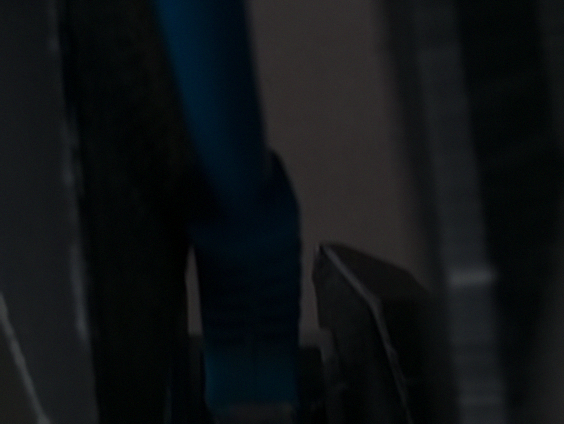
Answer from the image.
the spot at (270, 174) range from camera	6 cm.
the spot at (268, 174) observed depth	6 cm.
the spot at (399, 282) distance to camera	8 cm.
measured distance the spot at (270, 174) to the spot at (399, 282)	3 cm.
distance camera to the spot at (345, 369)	8 cm.
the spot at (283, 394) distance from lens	7 cm.
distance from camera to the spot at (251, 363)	7 cm.
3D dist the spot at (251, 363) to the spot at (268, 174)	2 cm.
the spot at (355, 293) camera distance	8 cm.
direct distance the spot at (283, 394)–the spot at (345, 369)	1 cm.
